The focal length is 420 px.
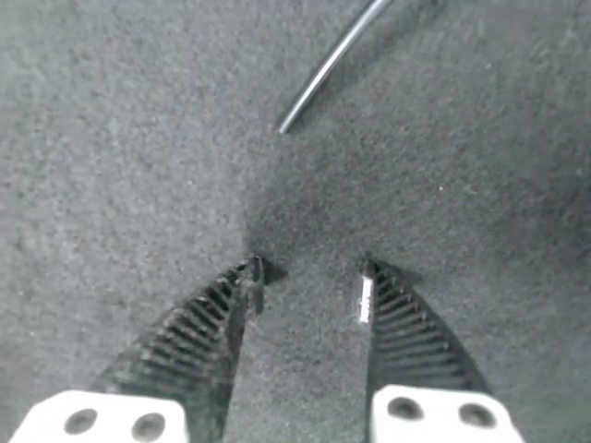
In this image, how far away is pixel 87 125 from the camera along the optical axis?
0.107 meters

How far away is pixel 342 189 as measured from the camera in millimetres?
112

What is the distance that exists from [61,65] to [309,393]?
0.398 ft

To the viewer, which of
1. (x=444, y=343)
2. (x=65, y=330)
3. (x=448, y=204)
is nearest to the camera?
(x=444, y=343)

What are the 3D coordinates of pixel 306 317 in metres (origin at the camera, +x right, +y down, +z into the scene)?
(0.005, 0.031, 0.129)

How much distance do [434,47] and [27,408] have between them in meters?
0.173

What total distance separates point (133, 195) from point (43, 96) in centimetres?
3.2

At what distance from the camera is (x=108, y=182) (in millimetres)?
113

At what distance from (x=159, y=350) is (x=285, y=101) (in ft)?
0.209

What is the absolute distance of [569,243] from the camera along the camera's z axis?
4.58 inches

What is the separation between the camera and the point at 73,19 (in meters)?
0.097

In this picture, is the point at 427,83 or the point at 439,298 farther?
the point at 439,298

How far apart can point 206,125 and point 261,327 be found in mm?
64

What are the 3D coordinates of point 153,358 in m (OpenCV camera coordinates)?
(-0.027, 0.029, 0.084)

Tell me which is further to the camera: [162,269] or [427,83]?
[162,269]

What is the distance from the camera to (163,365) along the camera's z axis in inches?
3.27

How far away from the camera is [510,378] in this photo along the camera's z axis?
13.7 centimetres

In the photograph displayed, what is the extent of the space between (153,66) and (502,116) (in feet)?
0.281

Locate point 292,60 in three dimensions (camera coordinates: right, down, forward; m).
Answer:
(0.001, -0.037, 0.100)

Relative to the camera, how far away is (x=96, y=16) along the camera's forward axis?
3.81 inches

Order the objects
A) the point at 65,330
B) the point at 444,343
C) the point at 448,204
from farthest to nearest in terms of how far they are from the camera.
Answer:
1. the point at 65,330
2. the point at 448,204
3. the point at 444,343

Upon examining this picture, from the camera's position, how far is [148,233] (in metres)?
0.119

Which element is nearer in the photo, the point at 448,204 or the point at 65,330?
the point at 448,204
